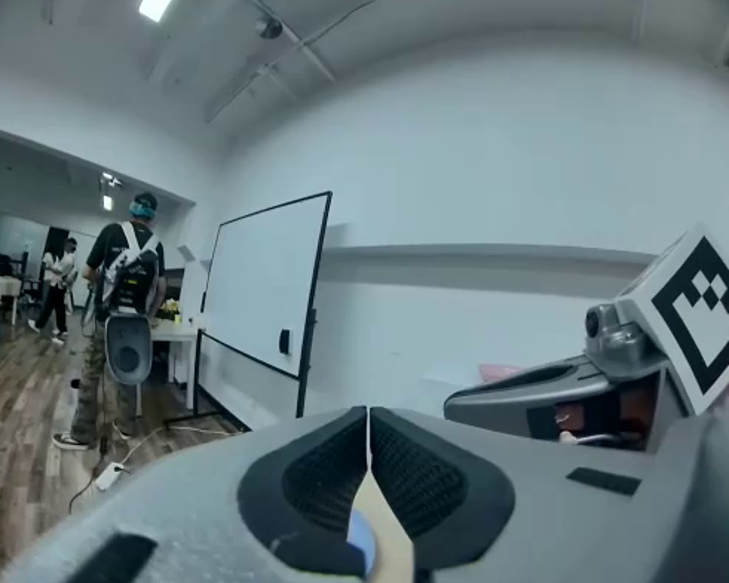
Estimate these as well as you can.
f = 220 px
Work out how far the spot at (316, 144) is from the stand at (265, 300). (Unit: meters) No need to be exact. 1.17 m
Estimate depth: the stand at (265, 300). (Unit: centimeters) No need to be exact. 114 cm
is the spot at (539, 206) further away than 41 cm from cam Yep
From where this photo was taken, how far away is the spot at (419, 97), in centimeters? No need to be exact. 107 cm
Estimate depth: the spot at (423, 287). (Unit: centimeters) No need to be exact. 104 cm
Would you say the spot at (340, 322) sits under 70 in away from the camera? Yep
